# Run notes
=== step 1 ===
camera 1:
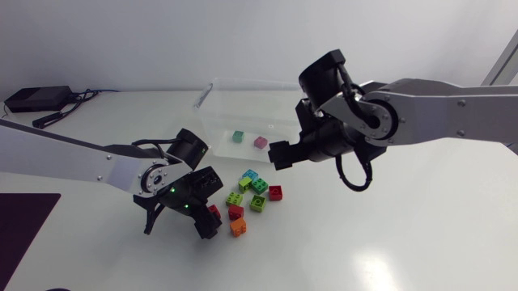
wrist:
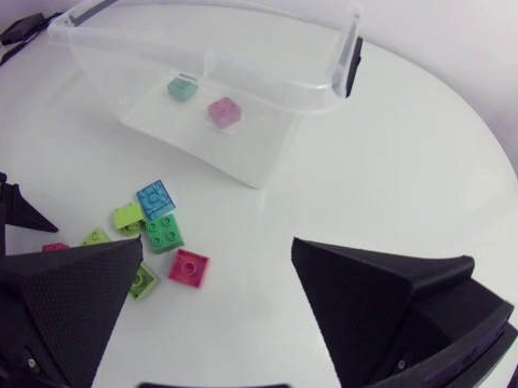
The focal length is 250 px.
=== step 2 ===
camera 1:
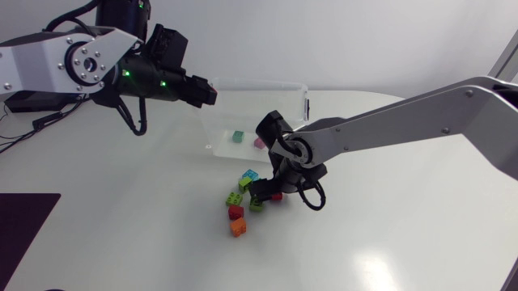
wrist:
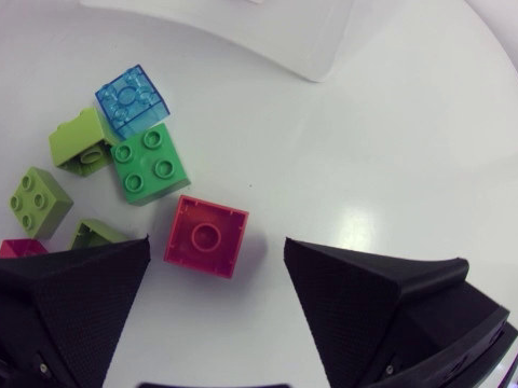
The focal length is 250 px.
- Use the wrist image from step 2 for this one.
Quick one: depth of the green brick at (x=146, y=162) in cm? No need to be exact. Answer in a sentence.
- Measured from the camera, the green brick at (x=146, y=162) is 11 cm away.
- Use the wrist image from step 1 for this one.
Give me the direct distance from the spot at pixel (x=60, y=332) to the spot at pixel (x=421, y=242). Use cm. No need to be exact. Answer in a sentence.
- The spot at pixel (x=421, y=242) lies at a distance from the spot at pixel (x=60, y=332) of about 36 cm.
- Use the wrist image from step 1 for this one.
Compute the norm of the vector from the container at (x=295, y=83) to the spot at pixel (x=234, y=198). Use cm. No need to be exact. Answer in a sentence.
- From the container at (x=295, y=83) to the spot at pixel (x=234, y=198) it is 18 cm.
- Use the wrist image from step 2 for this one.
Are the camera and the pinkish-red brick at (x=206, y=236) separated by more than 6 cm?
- Yes.
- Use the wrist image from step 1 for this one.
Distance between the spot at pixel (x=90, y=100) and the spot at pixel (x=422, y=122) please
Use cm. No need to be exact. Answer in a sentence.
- Taking depth into account, the spot at pixel (x=90, y=100) and the spot at pixel (x=422, y=122) are 59 cm apart.
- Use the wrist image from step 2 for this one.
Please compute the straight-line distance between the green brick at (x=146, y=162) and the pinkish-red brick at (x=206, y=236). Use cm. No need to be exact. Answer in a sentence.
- A string stretched from the green brick at (x=146, y=162) to the pinkish-red brick at (x=206, y=236) would measure 5 cm.
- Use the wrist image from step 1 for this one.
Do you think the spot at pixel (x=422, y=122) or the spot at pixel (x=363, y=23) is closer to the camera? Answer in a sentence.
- Comparing the spot at pixel (x=422, y=122) with the spot at pixel (x=363, y=23), the nearer to the camera is the spot at pixel (x=422, y=122).
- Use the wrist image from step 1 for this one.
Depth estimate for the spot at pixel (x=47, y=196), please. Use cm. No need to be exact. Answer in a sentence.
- From where the picture was taken, the spot at pixel (x=47, y=196) is about 24 cm away.
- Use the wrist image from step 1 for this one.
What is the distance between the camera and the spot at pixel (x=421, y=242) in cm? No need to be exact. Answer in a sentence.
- The estimated depth of the spot at pixel (x=421, y=242) from the camera is 28 cm.
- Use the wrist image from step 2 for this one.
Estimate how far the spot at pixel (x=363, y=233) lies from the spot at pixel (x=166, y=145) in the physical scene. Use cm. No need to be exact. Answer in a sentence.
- The distance of the spot at pixel (x=166, y=145) from the spot at pixel (x=363, y=233) is about 12 cm.
